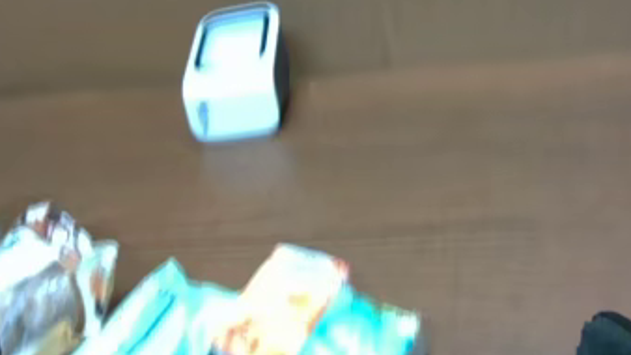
front-most of the point at (471, 77), the point at (25, 303) ... point at (25, 303)
front-most of the point at (120, 256), the point at (471, 38) ... point at (120, 256)
front-most of the point at (368, 55), the point at (514, 180) ... point at (514, 180)
d(the point at (25, 303), the point at (232, 169)) (millimetres) ... 209
d(the point at (120, 256), the point at (514, 180)) (millimetres) ... 290
measured depth of the point at (232, 169) (millimetres) ... 530
distance between the point at (368, 55) and the point at (471, 77) (millimetres) ... 115
